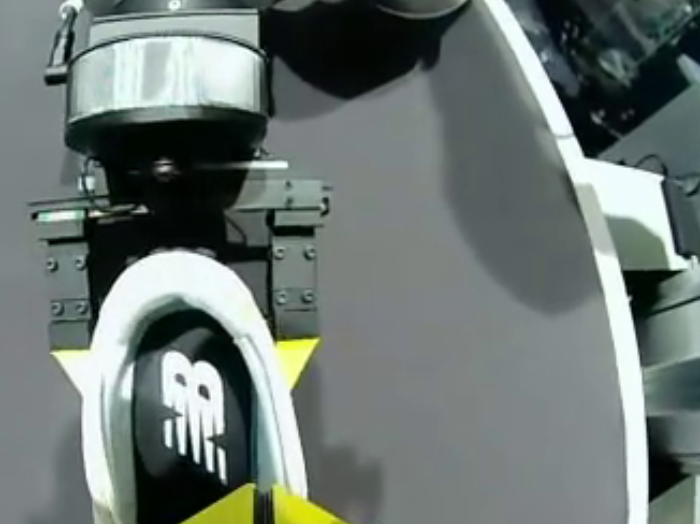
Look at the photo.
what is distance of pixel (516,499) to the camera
26.4 centimeters

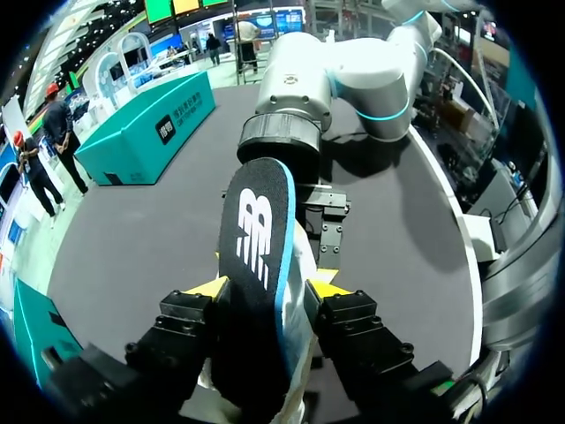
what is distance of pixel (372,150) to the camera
34.5 centimeters

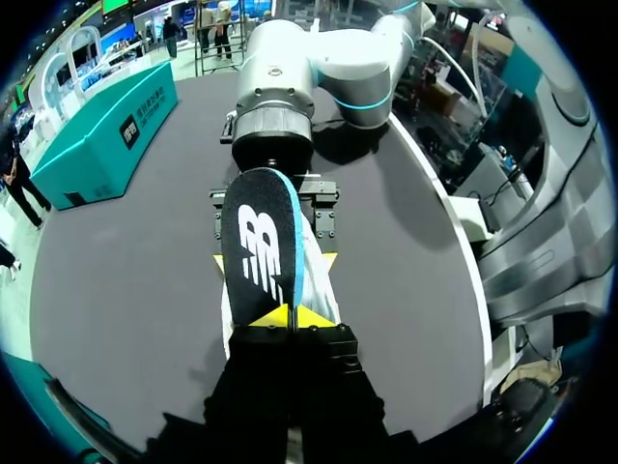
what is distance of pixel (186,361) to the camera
17.2 centimeters

